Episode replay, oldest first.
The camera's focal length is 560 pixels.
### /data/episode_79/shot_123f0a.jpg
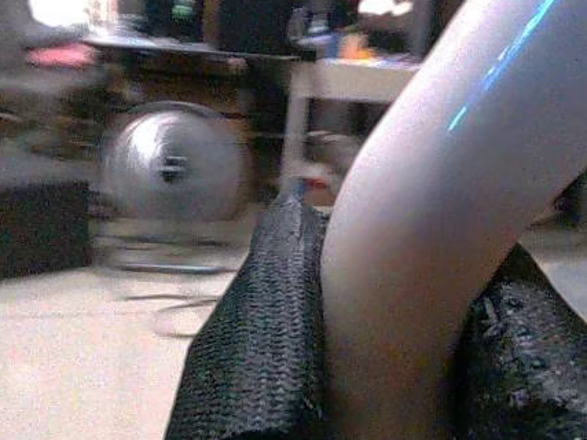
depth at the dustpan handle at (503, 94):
5.8 cm.
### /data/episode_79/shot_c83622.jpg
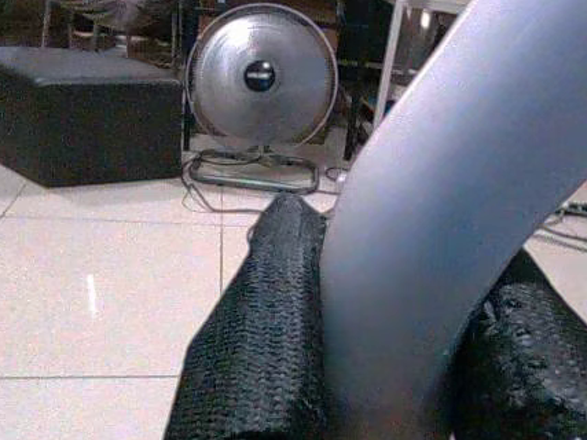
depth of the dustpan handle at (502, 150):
5.9 cm.
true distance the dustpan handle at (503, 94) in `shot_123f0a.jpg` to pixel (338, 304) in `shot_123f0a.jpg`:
3.1 cm.
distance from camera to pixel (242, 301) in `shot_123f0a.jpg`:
6.7 cm.
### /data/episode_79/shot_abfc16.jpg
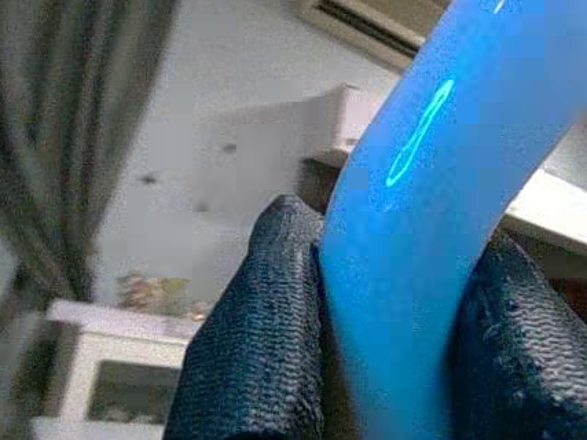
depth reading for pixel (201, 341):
6.3 cm.
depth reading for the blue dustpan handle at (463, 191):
6.9 cm.
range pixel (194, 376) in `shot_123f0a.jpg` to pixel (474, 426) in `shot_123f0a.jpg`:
3.2 cm.
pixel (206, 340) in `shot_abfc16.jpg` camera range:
6.2 cm.
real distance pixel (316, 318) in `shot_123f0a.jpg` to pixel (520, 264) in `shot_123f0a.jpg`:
2.8 cm.
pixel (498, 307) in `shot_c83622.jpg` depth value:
6.5 cm.
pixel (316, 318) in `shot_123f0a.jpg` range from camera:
6.6 cm.
